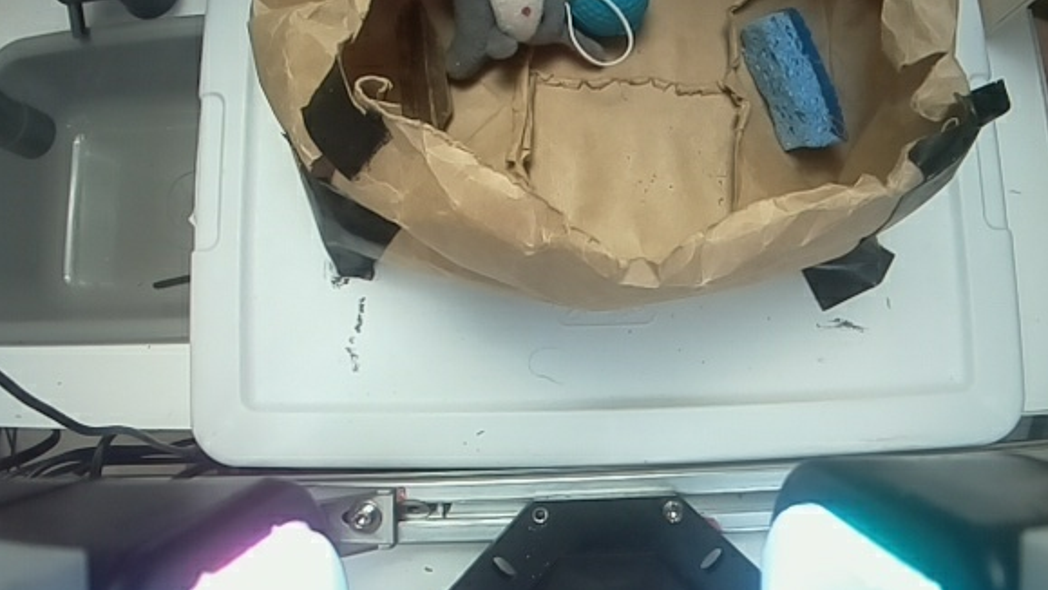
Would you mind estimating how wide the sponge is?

around 0.03 m

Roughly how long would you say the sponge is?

around 0.07 m

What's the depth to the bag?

around 0.17 m

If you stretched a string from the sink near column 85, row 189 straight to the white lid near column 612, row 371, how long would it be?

around 0.33 m

